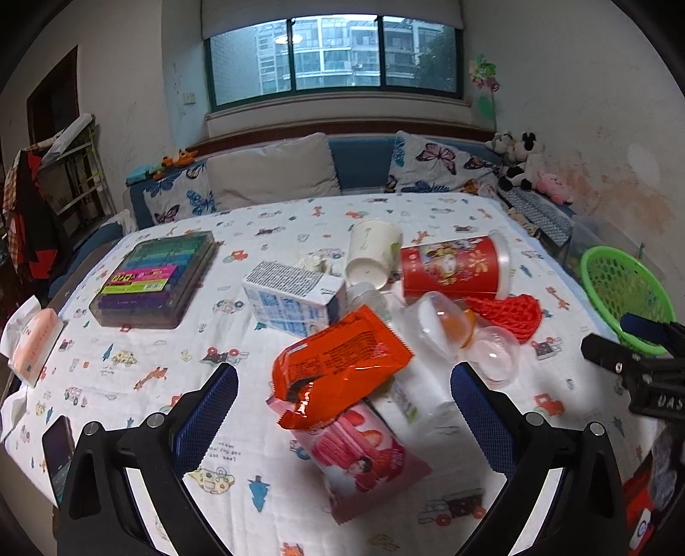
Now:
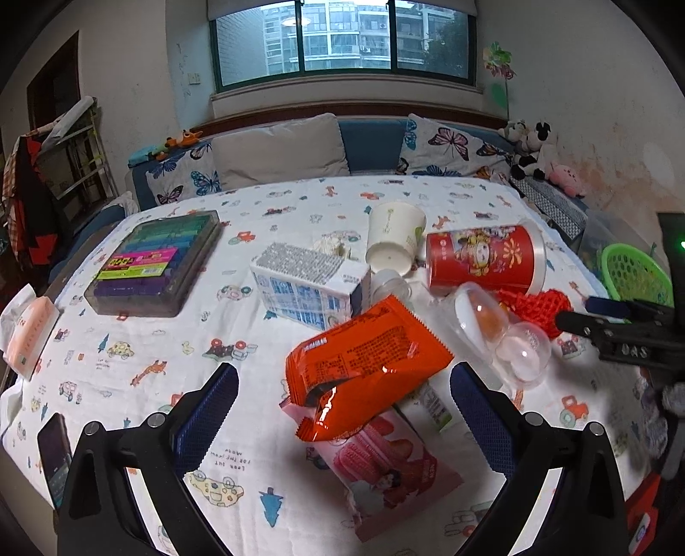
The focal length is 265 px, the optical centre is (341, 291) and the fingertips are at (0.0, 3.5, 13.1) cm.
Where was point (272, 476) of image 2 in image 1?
[260, 465]
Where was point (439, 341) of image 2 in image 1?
[402, 343]
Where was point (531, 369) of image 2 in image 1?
[501, 369]
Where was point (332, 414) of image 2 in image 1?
[308, 407]
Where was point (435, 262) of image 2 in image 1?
[406, 275]
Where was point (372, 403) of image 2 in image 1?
[343, 396]
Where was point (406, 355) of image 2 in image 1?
[373, 355]
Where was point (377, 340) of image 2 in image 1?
[349, 343]
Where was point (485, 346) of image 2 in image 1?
[450, 348]
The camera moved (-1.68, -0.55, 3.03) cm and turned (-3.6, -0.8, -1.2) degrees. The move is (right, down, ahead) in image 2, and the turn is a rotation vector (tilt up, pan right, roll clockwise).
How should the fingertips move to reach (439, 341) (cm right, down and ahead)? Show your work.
Match in image 1: (402, 343)
Lens distortion: too large to triangulate
Depth ≈ 16.3 cm
Right of the camera ≈ 6.4 cm
Down from the camera ≈ 3.3 cm
Offset = (right, down, depth) - fingertips = (6.4, 3.3, 16.3) - (0.0, 3.5, 13.1) = (6.4, -0.2, 3.2) cm
Between the fingers? no
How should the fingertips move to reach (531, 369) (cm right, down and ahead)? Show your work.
Match in image 1: (501, 369)
Lens distortion: too large to triangulate
Depth ≈ 18.9 cm
Right of the camera ≈ 17.4 cm
Down from the camera ≈ 7.2 cm
Offset = (right, down, depth) - fingertips = (17.4, 7.2, 18.9) - (0.0, 3.5, 13.1) = (17.4, 3.7, 5.8) cm
Between the fingers? no
